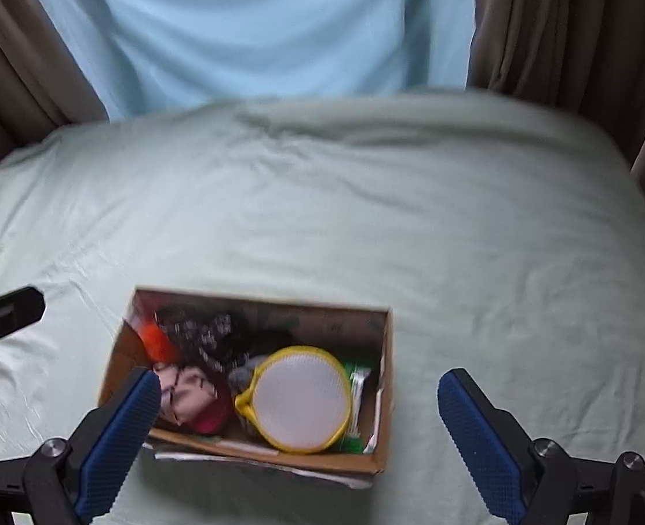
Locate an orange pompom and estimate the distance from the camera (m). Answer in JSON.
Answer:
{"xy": [157, 340], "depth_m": 0.382}

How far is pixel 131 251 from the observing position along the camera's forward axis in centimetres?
55.2

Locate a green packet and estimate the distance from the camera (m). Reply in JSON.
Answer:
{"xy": [360, 383], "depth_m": 0.360}

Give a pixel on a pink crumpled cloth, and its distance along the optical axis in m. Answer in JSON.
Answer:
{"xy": [186, 392], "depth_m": 0.343}

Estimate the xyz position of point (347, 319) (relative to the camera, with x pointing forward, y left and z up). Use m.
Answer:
(0.368, -0.026, -0.059)

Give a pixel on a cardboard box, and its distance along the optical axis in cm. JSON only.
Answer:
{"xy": [386, 360], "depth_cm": 31.9}

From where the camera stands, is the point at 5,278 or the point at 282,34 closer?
the point at 5,278

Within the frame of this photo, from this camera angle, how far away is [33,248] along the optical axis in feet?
1.971

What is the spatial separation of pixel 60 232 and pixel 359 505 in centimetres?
75.1

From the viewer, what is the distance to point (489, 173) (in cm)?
55.1

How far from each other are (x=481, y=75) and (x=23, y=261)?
1117 mm

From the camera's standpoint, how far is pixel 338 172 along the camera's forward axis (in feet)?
1.937

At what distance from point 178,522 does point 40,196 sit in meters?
0.859

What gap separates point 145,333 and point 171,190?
1.107 feet

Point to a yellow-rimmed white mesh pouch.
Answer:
(302, 398)

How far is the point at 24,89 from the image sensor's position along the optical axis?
705 mm

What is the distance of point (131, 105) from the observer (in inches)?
39.33

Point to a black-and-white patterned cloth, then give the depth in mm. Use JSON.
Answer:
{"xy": [203, 331], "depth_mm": 376}

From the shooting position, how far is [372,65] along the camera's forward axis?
2.841ft

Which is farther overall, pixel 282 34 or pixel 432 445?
pixel 282 34

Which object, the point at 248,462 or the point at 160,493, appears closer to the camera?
the point at 248,462

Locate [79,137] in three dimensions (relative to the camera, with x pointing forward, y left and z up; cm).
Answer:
(83.4, 71.4, 38.2)

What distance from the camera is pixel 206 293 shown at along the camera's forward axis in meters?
0.379
